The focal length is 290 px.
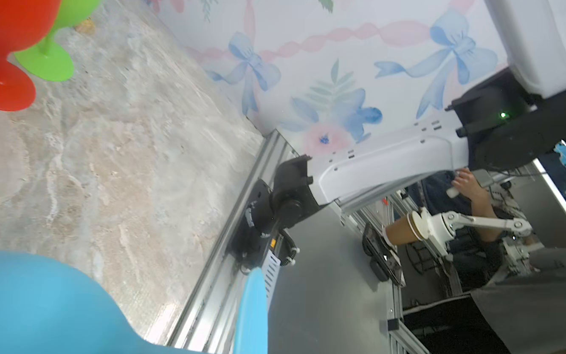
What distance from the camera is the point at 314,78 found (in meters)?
0.710

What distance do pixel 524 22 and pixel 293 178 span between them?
27.6 cm

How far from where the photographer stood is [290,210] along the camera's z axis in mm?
465

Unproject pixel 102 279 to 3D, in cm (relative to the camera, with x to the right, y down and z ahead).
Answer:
(-21.5, 11.3, 29.8)

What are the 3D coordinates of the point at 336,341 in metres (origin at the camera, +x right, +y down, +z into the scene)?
(0.105, 0.311, 0.573)

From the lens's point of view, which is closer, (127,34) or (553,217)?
(127,34)

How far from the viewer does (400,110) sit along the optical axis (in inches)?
28.24

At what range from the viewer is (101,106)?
0.410 metres

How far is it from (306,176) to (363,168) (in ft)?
0.265

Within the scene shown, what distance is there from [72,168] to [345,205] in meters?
0.695

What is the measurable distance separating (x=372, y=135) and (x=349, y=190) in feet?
1.117

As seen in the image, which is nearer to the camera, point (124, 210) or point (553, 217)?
point (124, 210)

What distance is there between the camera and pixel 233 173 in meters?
0.574

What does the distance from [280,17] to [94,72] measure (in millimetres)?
399

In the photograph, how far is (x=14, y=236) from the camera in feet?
0.823

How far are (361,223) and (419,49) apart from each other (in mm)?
460

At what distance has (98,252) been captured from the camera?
0.308 meters

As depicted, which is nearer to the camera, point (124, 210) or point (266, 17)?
point (124, 210)

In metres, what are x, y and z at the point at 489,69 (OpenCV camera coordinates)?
(0.379, -0.182, 0.650)

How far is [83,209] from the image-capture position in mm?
318

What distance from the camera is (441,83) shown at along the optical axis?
0.675 metres

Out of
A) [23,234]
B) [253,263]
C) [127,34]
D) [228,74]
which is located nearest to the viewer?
[23,234]

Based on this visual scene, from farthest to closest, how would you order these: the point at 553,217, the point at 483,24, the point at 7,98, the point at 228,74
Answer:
the point at 553,217 → the point at 228,74 → the point at 483,24 → the point at 7,98
